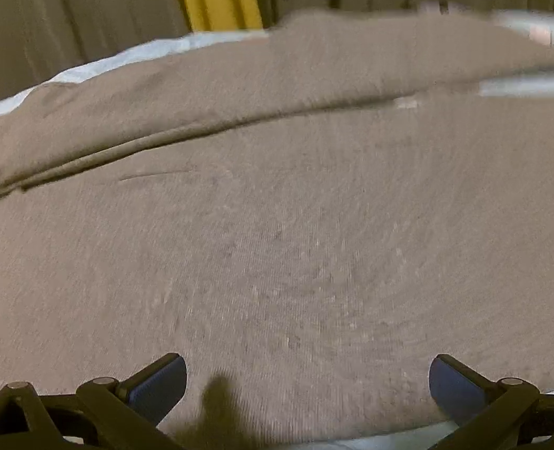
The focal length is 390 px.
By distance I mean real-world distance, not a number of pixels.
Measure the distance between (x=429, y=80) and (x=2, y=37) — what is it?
1517 mm

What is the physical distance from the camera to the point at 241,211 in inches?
8.69

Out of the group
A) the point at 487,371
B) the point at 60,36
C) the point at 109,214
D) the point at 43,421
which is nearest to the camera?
the point at 43,421

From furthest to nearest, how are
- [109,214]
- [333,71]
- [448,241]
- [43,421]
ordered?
1. [333,71]
2. [109,214]
3. [448,241]
4. [43,421]

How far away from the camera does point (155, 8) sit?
1.06m

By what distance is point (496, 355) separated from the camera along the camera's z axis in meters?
0.14

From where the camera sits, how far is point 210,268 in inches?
7.76

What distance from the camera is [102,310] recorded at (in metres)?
0.19

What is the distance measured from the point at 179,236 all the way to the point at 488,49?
35.3cm

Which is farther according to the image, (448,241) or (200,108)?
(200,108)

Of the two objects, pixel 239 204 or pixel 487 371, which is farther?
pixel 239 204

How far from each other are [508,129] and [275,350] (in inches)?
8.55

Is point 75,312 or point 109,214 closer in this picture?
point 75,312

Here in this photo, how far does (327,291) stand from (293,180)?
8.0 cm

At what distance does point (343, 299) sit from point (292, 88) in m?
0.19

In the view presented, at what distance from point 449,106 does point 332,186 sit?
0.401ft

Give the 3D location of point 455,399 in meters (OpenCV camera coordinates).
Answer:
(0.050, 0.049, 0.094)

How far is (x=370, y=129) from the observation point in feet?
0.83

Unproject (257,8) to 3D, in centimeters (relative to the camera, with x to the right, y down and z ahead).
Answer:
(-6.9, -65.7, 105.3)

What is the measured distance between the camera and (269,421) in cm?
14.0

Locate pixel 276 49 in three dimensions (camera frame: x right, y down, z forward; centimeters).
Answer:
(-0.2, -17.7, 36.5)

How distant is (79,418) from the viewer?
0.07 m

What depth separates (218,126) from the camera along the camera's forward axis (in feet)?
0.93
